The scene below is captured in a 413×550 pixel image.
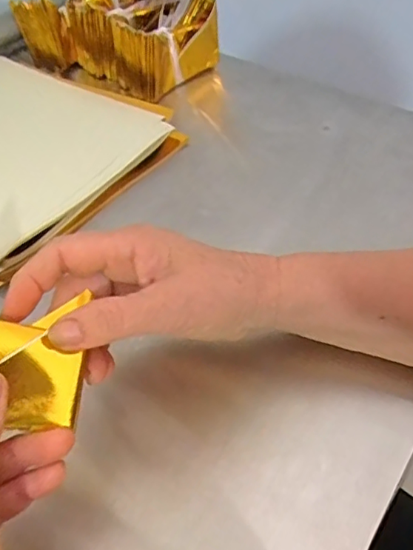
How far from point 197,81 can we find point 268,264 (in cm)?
35.0

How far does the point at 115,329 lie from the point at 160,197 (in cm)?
21.4

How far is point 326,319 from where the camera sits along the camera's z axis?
31.1 cm

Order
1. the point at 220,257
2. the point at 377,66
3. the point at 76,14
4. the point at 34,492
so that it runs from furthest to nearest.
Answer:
the point at 377,66
the point at 76,14
the point at 220,257
the point at 34,492

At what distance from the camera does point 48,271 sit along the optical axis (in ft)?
0.96

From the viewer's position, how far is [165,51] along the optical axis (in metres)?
0.53

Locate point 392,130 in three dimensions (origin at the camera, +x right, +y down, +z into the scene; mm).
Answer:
(171, -132, 494)

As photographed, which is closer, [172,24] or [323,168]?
[323,168]

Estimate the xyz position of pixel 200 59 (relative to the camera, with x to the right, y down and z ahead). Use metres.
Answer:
(-0.007, -0.226, 0.572)

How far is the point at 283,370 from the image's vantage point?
1.211ft

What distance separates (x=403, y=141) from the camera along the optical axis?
48.1 centimetres

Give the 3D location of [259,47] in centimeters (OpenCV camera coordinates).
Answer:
(9.2, -39.7, 94.5)

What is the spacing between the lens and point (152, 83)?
1.746 feet

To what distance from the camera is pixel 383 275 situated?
1.019 ft

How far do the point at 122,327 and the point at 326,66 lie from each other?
0.74 metres

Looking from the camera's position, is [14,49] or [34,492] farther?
[14,49]

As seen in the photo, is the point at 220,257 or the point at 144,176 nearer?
the point at 220,257

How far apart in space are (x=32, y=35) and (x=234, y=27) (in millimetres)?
455

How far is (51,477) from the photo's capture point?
0.26m

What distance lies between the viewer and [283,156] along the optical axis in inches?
18.93

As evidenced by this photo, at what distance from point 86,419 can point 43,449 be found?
0.430 ft

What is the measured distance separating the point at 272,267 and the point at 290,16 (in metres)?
0.65

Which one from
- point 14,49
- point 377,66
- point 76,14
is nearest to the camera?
point 76,14
